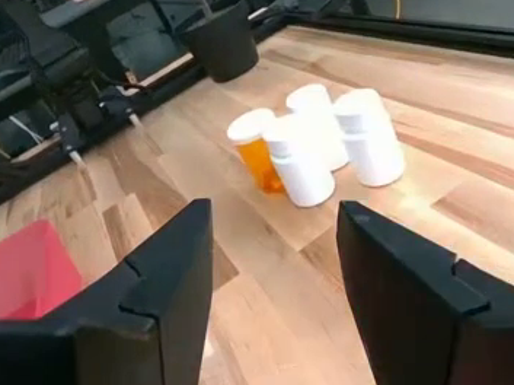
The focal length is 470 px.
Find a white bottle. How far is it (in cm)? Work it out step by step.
Position in the image: (302, 169)
Edge pixels: (277, 119), (319, 203)
Span in pixels = √((319 − 277)² + (203 − 119)²) = 94 px
True span ≈ 7.8 cm
Depth = focal length × true span ÷ span in pixels = 470 × 7.8 ÷ 94 = 39.0 cm
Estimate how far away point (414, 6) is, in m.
2.90
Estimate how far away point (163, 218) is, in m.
0.49
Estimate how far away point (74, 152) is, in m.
0.73
